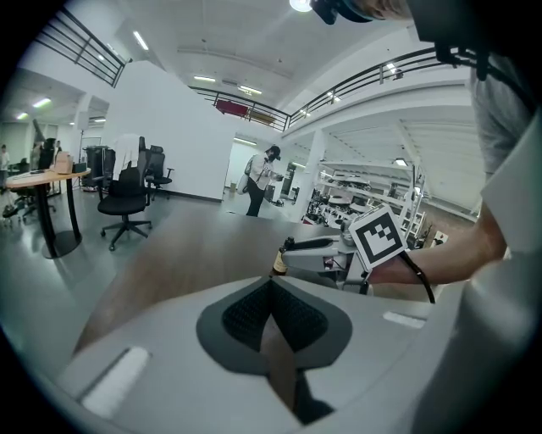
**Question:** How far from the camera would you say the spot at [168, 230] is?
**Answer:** The depth is 0.26 m.

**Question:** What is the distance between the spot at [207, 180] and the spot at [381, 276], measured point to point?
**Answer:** approx 3.45 m

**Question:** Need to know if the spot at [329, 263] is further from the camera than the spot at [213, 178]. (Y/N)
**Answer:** N.

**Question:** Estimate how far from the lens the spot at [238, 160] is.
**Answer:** Roughly 5.13 m from the viewpoint.

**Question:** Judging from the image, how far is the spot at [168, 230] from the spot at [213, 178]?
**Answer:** That's roughly 3.14 m.

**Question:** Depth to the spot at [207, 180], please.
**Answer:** About 2.97 m from the camera.

